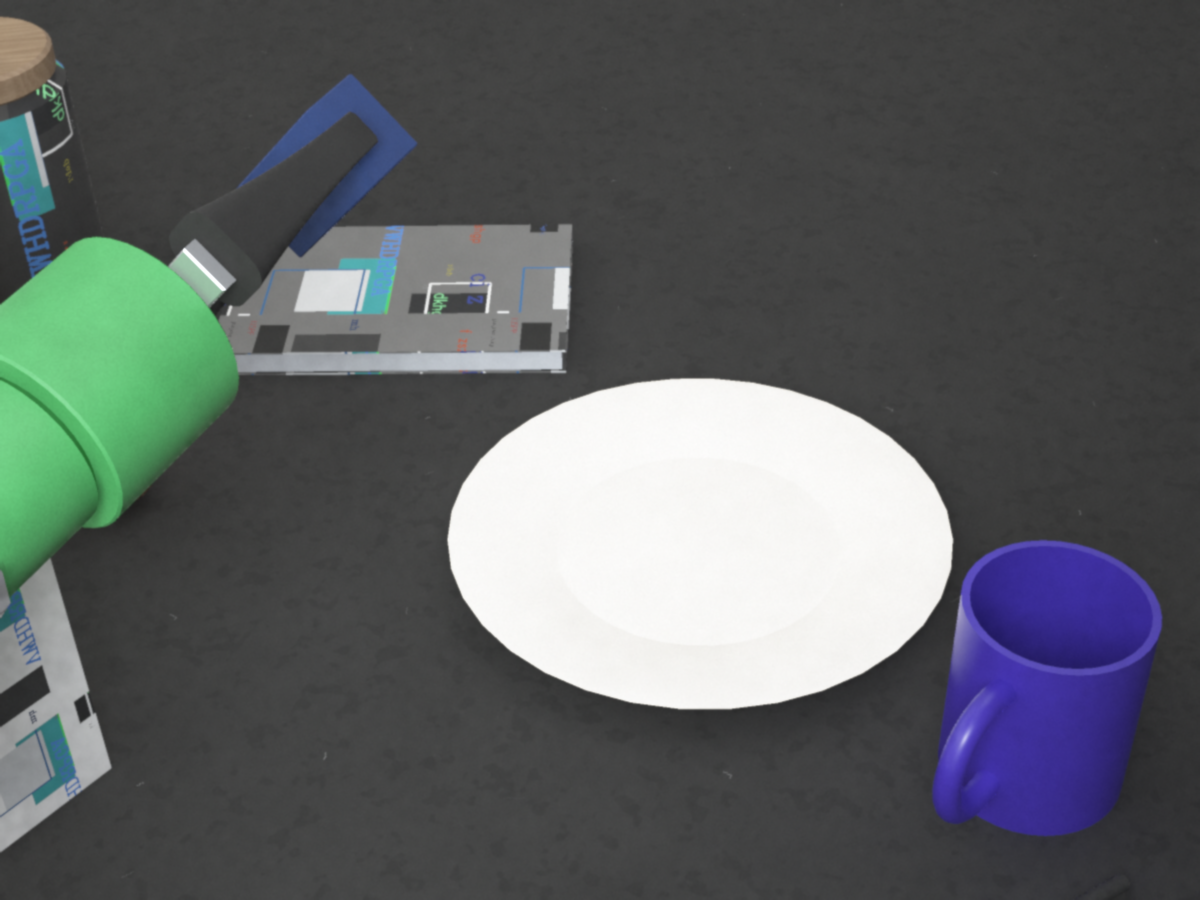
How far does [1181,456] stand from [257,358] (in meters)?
0.453

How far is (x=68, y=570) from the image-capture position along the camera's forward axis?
2.505 feet

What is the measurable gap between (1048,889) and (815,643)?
13.7cm

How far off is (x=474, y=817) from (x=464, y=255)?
1.245ft

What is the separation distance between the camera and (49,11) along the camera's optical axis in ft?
4.061

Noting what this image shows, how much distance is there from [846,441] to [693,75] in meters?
0.414

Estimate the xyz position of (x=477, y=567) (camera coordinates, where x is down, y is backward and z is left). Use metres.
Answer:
(0.050, -0.738, 0.052)

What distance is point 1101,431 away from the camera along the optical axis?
82.6 cm

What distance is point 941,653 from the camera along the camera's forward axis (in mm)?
712

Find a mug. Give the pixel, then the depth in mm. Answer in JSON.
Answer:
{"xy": [1037, 709], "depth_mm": 598}

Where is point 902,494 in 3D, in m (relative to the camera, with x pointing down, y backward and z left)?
(0.020, -0.772, -0.135)

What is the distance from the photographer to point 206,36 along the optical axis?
1199mm

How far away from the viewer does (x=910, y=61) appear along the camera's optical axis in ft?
3.754

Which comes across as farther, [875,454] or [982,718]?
[875,454]

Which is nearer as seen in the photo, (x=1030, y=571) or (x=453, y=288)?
(x=1030, y=571)

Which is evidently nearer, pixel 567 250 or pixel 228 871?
pixel 228 871

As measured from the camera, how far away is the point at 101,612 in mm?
742

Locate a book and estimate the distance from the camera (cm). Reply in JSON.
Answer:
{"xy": [411, 303], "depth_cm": 90.2}

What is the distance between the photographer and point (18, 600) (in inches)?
23.60
